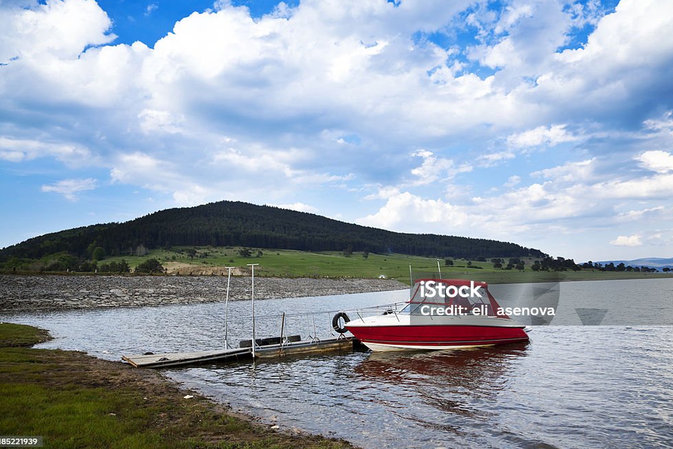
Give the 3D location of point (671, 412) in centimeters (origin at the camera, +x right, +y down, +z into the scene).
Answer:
(1177, 663, 1488)

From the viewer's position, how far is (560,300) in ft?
257

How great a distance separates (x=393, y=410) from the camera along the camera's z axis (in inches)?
599

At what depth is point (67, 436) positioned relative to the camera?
9538 mm

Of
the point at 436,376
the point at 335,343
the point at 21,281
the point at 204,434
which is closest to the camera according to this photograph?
the point at 204,434

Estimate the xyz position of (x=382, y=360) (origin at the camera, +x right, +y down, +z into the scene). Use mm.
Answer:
(2776, 8147, 25466)

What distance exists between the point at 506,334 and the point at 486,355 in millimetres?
4073

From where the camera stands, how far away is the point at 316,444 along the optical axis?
1082cm

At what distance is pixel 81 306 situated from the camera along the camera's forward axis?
5527 centimetres

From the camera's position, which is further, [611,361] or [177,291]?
[177,291]

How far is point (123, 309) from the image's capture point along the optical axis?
54.8m

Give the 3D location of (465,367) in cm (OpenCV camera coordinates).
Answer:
(699, 775, 2301)

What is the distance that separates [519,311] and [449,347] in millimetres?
15302

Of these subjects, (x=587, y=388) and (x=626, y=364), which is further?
(x=626, y=364)

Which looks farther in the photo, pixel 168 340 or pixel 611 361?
pixel 168 340

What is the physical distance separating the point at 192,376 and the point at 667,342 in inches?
1259

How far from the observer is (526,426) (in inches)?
529

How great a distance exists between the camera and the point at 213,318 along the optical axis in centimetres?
4627

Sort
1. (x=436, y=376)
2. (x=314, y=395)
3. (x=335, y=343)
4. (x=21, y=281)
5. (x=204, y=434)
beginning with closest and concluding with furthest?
(x=204, y=434)
(x=314, y=395)
(x=436, y=376)
(x=335, y=343)
(x=21, y=281)

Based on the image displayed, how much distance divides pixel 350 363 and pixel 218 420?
43.9 ft

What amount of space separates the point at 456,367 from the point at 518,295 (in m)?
62.1

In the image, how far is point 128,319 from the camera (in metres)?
43.8

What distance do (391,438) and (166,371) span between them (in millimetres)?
13754
